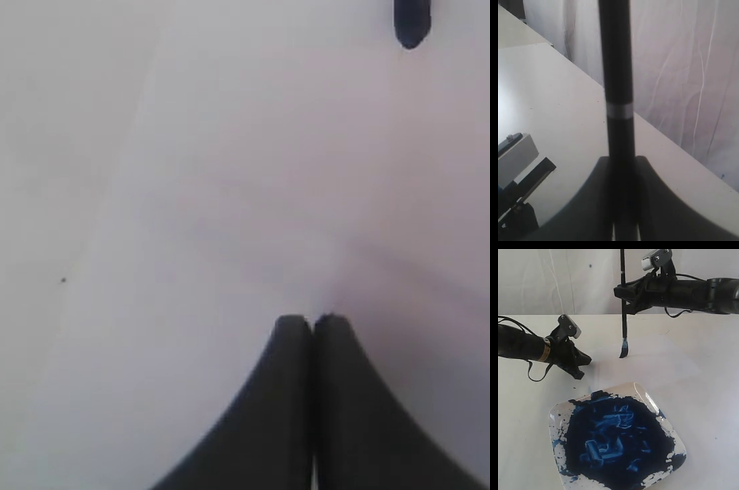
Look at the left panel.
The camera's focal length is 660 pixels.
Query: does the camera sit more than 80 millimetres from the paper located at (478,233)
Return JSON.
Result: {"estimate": true}
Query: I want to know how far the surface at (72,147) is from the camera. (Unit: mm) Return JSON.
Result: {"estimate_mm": 170}
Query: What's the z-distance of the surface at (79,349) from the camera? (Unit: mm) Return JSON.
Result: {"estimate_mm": 146}
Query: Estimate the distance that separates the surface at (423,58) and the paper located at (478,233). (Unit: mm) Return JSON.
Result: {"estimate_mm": 51}
